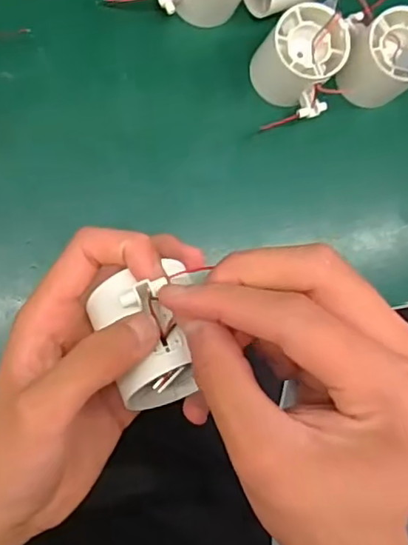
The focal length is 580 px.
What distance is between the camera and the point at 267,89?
0.462 meters

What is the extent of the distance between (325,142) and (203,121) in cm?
9.7

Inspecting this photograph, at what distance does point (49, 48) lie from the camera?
42.3cm

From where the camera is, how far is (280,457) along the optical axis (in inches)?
8.68

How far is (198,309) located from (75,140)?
252mm

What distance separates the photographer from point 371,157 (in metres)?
0.487

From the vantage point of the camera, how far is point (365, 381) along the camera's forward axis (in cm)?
20.5

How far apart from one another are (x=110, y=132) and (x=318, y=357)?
28.3cm

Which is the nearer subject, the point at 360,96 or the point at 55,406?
the point at 55,406

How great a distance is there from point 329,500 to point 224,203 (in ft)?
0.893

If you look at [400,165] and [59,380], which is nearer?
[59,380]

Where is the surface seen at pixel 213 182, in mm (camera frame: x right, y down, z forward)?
(5, -68, 451)

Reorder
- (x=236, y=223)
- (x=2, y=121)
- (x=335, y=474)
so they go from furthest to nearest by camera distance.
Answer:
1. (x=236, y=223)
2. (x=2, y=121)
3. (x=335, y=474)

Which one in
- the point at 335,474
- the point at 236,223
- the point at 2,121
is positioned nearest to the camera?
the point at 335,474

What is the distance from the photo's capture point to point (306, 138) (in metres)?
0.467

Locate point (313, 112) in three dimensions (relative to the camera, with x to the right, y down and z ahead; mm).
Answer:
(77, -117, 453)

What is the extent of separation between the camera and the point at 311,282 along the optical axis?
22.6 cm

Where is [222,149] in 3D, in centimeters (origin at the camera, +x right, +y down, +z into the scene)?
(1.2, -9.2, 45.4)

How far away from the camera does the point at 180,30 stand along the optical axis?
0.451 meters

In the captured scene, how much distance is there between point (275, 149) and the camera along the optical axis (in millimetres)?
461

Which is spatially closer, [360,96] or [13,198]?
[13,198]

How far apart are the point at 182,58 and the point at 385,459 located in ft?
1.114

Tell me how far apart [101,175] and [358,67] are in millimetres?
210
